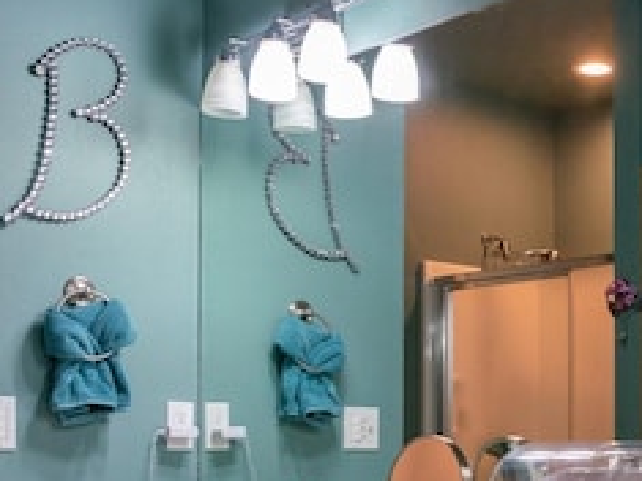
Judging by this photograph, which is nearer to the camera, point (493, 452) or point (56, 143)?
point (493, 452)

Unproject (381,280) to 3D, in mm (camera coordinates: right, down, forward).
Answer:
(127, 83, 2567)

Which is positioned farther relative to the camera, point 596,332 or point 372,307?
point 372,307

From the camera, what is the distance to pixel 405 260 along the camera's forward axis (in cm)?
250

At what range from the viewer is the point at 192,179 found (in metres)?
2.99

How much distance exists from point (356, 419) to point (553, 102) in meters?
0.82

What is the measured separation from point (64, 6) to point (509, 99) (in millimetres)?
1073

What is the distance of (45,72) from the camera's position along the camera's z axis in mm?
2778

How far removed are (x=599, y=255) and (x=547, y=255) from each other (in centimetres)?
11

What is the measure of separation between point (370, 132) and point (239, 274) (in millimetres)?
484

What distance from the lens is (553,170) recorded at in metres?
2.14

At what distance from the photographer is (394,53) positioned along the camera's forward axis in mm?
2582

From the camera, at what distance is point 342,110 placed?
271 cm

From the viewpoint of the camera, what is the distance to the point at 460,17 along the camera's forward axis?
8.05ft

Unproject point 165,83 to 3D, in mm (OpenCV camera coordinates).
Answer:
(-357, -364, 2986)

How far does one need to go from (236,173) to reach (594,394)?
1.22 metres

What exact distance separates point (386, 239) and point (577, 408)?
0.68 metres

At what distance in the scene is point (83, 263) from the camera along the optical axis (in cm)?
278

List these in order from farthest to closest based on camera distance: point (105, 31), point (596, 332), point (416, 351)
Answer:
point (105, 31) > point (416, 351) > point (596, 332)

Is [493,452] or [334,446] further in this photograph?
[334,446]

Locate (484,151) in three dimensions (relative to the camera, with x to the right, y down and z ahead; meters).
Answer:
(0.31, -0.17, 2.33)

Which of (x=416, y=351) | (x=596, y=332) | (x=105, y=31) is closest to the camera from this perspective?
(x=596, y=332)

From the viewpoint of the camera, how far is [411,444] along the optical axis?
2352mm
